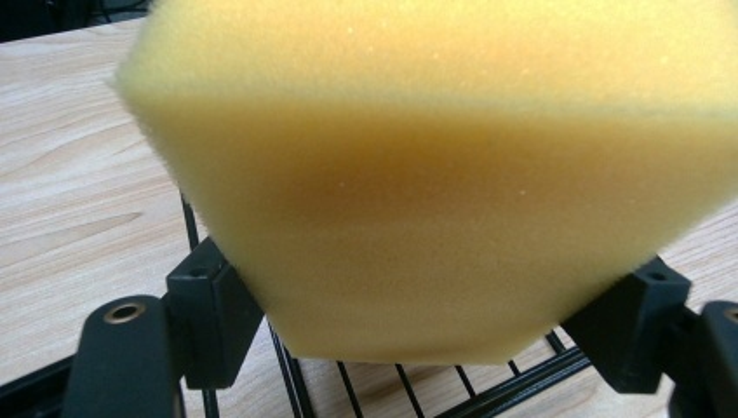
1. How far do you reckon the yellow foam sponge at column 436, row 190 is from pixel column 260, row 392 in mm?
It comes to 142mm.
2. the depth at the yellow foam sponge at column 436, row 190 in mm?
Its depth is about 40mm.
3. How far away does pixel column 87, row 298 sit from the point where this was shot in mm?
168mm, roughly.
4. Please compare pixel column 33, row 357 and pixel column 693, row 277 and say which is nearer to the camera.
Pixel column 33, row 357 sits closer.
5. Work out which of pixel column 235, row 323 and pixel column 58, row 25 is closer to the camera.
Pixel column 235, row 323 is closer.
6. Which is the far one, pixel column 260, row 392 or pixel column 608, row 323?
Probably pixel column 260, row 392.
